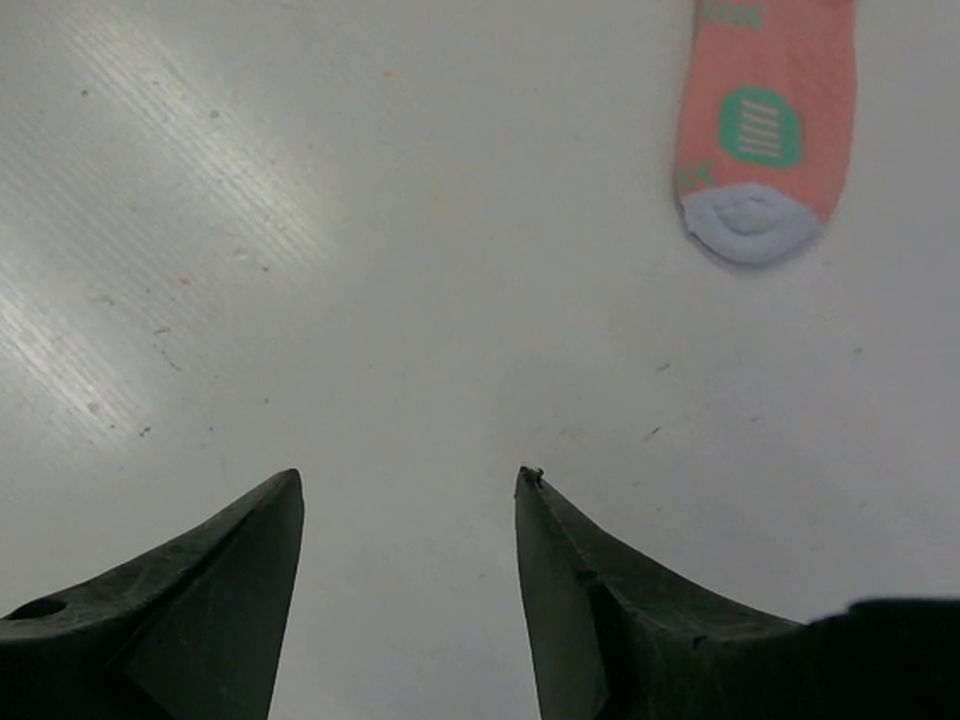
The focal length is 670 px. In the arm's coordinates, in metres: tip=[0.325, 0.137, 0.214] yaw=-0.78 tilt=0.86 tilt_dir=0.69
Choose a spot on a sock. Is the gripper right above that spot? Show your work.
Sock: pixel (773, 84)
Spot straight below the gripper: (380, 431)
Offset right in the picture ≈ 0.209 m
Offset up in the picture ≈ 0.186 m
Picture right, in the arm's axes = (cos(yaw), sin(yaw)) = (cos(-0.78), sin(-0.78)) = (0.711, -0.703)
Picture up, in the arm's axes = (-sin(yaw), cos(yaw)) = (0.703, 0.711)
Move = offset right × picture right + offset up × picture up = 0.209 × (0.711, -0.703) + 0.186 × (0.703, 0.711) = (0.279, -0.015) m
Goal = tip + move = (0.325, 0.137) + (0.279, -0.015) = (0.604, 0.122) m
Length of the move = √(0.279² + (-0.015)²) = 0.279 m
Lined up (within 0.02 m)? 0.279 ≥ 0.02, so no
